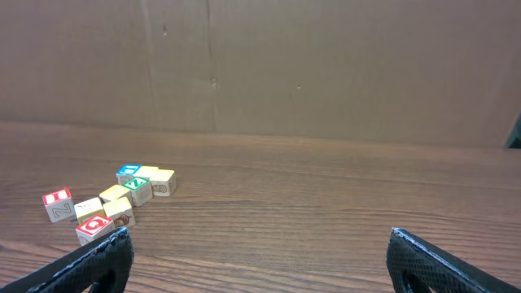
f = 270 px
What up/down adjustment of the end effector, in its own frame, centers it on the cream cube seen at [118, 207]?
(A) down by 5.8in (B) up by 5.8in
A

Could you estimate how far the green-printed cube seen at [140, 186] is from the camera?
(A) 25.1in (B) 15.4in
B

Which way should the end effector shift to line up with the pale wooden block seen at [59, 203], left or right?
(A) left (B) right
A

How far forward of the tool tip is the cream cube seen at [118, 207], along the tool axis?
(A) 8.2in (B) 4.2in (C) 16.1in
A

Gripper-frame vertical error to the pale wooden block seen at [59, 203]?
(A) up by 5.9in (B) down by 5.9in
B

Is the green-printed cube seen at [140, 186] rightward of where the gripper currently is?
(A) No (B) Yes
A

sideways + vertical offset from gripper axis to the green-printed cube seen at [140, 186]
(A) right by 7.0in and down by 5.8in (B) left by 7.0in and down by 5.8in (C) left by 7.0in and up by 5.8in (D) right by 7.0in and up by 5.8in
B

